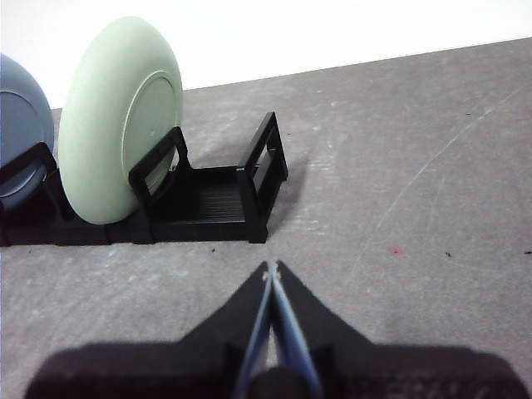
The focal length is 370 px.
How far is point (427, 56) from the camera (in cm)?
67.0
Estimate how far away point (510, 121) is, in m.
0.418
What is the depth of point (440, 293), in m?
0.253
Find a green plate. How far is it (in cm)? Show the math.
Pixel: (120, 116)
Endpoints: (70, 204), (161, 34)
Size in the image = √((161 - 70)² + (204 - 34)²) = 193 px
Actual size ≈ 17.1 cm
Distance from the camera = focal length × actual size / size in the image = 370 × 17.1 / 193 = 32.8 cm
